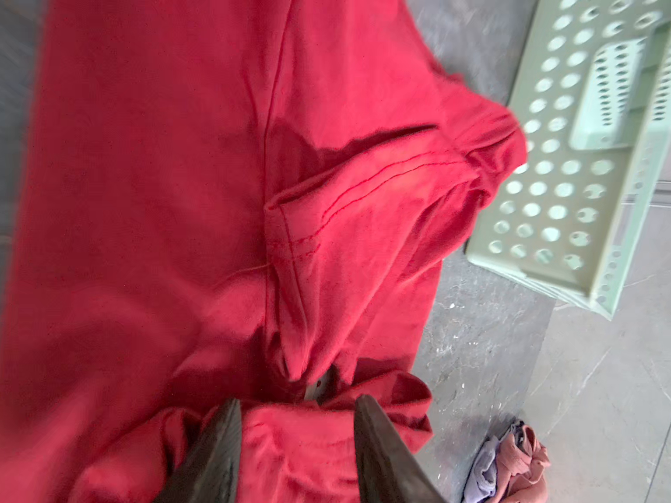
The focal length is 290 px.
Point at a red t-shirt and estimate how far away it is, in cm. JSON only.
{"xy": [268, 165], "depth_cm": 10.7}
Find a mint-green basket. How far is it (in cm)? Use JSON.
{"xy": [598, 92], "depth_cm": 19.2}
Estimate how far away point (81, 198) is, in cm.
7.9
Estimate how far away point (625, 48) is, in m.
0.185
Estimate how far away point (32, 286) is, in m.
0.077
